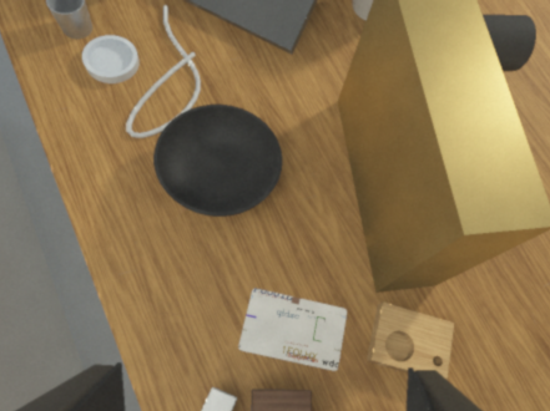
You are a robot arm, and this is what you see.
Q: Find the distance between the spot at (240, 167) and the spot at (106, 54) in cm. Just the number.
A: 18.4
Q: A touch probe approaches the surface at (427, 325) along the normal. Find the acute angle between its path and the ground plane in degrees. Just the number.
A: 90
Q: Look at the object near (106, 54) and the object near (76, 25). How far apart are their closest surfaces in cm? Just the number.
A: 1.5
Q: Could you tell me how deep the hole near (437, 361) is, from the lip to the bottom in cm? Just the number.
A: 1.2
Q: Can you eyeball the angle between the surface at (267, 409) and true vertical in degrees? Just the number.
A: 90
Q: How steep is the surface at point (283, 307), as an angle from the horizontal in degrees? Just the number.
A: 0
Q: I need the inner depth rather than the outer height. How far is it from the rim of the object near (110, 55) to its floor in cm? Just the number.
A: 0.7
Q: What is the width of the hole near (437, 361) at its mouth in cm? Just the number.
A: 0.9
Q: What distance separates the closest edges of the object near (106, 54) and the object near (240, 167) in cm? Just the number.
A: 8.6
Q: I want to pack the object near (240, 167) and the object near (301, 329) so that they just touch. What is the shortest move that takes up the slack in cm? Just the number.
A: 6.7
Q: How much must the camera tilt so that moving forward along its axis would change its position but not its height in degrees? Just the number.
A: 66
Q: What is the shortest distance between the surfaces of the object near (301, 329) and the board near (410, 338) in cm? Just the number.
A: 2.4
